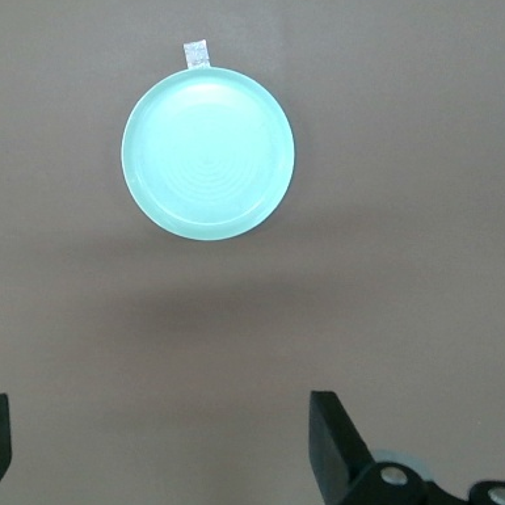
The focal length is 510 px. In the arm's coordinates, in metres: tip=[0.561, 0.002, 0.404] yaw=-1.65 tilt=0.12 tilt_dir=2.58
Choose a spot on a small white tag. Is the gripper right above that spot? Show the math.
Small white tag: pixel (194, 49)
Spot straight below the gripper: (203, 196)
Offset right in the image ≈ -0.007 m
Offset up in the image ≈ 0.157 m
Image right, in the arm's axes = (cos(yaw), sin(yaw)) = (cos(-1.65), sin(-1.65)) = (-0.079, -0.997)
Image up, in the arm's axes = (-sin(yaw), cos(yaw)) = (0.997, -0.079)
Move = offset right * image right + offset up * image up = -0.007 * (-0.079, -0.997) + 0.157 * (0.997, -0.079) = (0.157, -0.005) m
Target = tip + move = (0.561, 0.002) + (0.157, -0.005) = (0.718, -0.003) m
Distance to move = sqrt(0.157^2 + (-0.005)^2) = 0.157 m
Lined up (within 0.02 m)? 0.157 >= 0.02, so no
